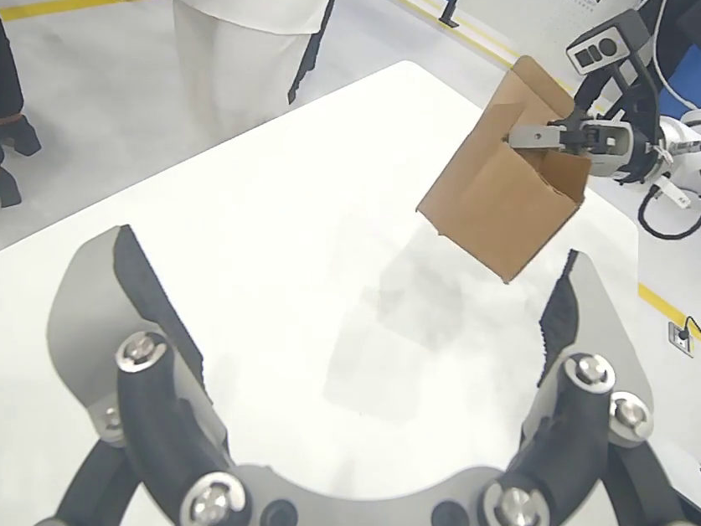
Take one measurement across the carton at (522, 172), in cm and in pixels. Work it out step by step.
Actual span ≈ 10.4 cm
Edge pixels: (468, 134), (576, 211)
Span in the image = sqrt((576 - 468)^2 + (211 - 134)^2) = 133 px
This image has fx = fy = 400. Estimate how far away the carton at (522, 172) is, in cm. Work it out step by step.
Depth = focal length * actual span / span in the image = 400 * 10.4 / 133 = 31.3 cm
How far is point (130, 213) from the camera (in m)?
0.380
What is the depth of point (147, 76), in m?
1.480
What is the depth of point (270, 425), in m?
0.306
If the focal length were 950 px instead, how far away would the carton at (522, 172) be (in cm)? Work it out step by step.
Depth = focal length * actual span / span in the image = 950 * 10.4 / 133 = 74.3 cm
